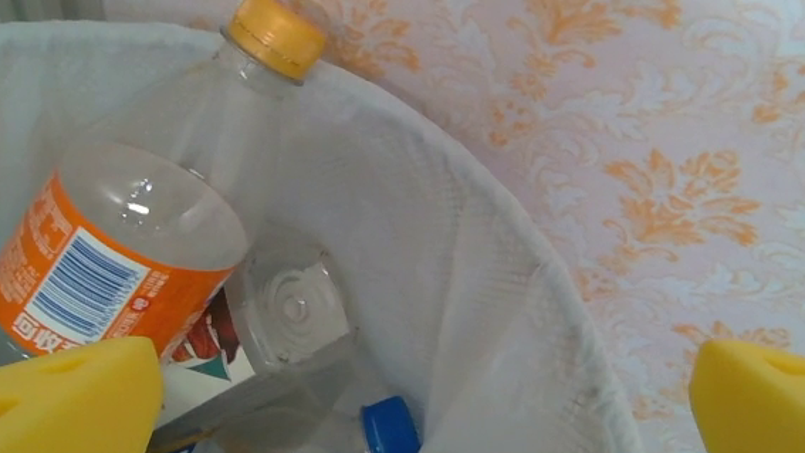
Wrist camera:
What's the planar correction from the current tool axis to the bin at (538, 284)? right 35mm, down 38mm
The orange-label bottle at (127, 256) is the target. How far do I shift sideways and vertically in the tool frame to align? left 94mm, down 32mm
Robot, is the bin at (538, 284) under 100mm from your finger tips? yes
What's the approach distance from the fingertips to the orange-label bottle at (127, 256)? approx. 73mm
